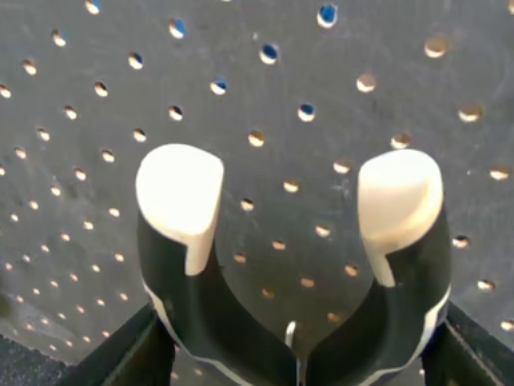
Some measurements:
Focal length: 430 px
Gripper needs to face the black pegboard at column 510, row 88. What's the shift across and up/down? In inches, please. Tell me briefly. Move 1.9 inches right and 1.9 inches up.
If the end effector travels 0.6 inches straight along where it's pointed, does it stop short of the black pegboard at column 510, row 88? yes
